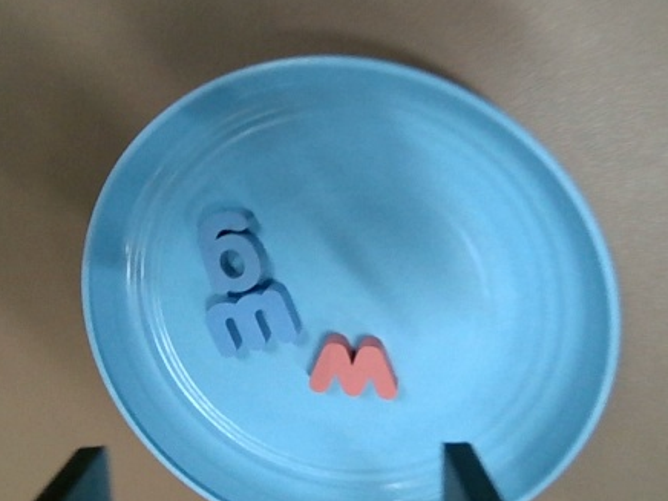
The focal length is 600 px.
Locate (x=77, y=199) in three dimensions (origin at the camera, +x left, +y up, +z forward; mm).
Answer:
(108, 21, 245)

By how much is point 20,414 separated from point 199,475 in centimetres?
10.5

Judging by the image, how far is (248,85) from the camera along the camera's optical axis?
196 millimetres

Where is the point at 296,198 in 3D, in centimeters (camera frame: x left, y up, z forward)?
(1.4, 1.9, 22.0)

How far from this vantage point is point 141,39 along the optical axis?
218mm

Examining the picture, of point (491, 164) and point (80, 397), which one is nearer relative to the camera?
point (491, 164)

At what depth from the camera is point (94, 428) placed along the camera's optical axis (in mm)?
285

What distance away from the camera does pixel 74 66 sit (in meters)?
0.226

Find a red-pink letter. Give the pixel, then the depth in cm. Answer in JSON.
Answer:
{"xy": [354, 368], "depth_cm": 23.5}

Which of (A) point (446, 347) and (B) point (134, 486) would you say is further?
(B) point (134, 486)

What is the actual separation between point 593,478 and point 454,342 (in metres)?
0.087

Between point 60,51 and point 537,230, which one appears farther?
point 60,51

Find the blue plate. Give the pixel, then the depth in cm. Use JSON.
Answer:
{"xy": [497, 267], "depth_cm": 21.5}

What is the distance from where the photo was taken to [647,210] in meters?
0.209

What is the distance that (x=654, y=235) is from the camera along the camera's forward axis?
0.211 m

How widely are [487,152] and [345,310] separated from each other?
8.1 centimetres

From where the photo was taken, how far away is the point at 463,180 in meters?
0.204

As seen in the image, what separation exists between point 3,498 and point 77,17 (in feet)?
0.831

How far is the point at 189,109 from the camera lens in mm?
202
